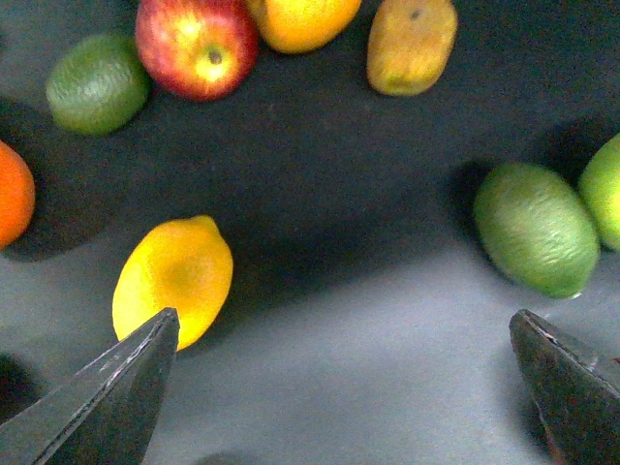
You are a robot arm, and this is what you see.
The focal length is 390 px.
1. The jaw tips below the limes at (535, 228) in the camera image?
yes
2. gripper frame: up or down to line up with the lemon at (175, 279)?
down
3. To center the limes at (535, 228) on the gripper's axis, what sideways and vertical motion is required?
11.5 cm to the right and 3.1 cm down
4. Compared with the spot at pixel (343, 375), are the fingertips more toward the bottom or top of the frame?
top
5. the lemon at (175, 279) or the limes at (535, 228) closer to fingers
lemon
